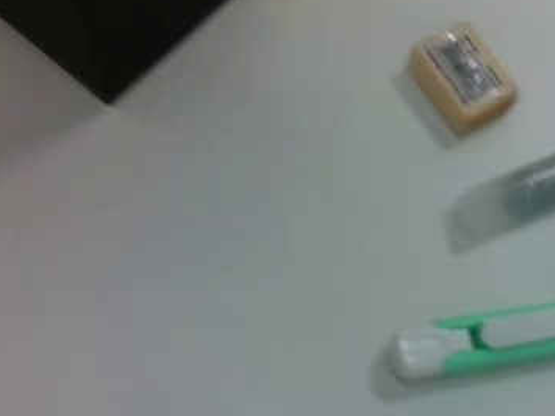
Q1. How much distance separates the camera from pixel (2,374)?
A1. Looks like 27.5 centimetres.

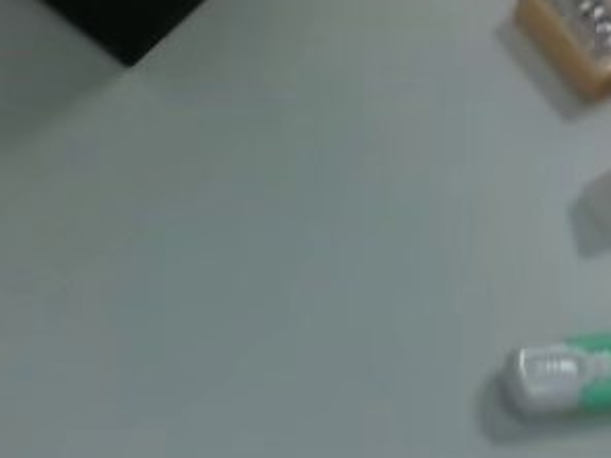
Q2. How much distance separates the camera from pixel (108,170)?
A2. Looks like 30.8 centimetres.

